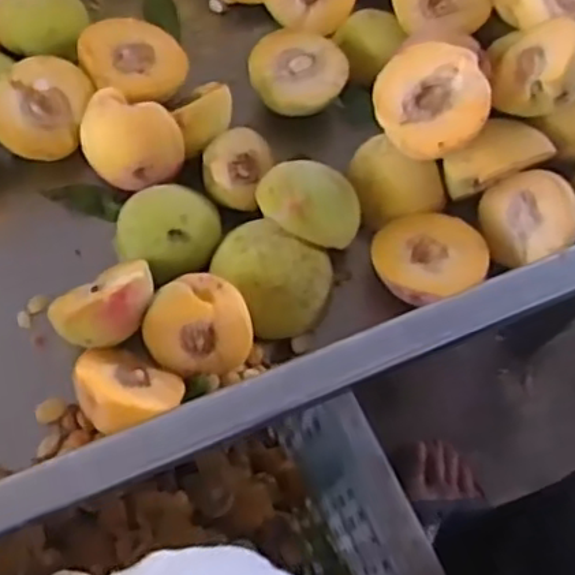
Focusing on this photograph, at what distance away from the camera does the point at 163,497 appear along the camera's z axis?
2.236 feet

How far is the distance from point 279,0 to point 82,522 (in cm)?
45.7

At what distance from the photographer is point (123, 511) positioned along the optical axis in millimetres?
678

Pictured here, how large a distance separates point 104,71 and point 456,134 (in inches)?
8.40

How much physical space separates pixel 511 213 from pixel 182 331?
19.8 centimetres

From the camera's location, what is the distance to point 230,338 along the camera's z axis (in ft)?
1.298

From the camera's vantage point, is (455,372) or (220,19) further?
(455,372)

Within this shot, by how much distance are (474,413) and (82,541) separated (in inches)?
16.77

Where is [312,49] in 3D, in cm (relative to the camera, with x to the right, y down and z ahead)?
(1.5, -14.9, 48.0)

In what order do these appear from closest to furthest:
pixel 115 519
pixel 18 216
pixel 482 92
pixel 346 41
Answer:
pixel 482 92, pixel 18 216, pixel 346 41, pixel 115 519

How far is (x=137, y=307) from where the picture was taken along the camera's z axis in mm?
391

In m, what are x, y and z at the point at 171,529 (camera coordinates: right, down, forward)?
(-0.095, 0.195, 0.656)

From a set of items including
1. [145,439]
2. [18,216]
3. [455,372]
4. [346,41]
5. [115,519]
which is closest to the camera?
[145,439]

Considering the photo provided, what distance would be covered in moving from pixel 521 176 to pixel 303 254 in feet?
0.441

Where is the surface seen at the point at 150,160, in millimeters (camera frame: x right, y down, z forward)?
(-77, -71, 432)

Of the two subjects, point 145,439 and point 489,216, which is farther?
point 489,216

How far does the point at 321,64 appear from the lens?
47.5cm

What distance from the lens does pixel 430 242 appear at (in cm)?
43.0

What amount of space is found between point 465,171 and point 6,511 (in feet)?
0.951

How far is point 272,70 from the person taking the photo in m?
0.474

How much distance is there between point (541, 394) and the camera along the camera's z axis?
87.0cm

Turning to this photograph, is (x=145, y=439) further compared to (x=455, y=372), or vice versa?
(x=455, y=372)

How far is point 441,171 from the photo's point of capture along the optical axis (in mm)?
451
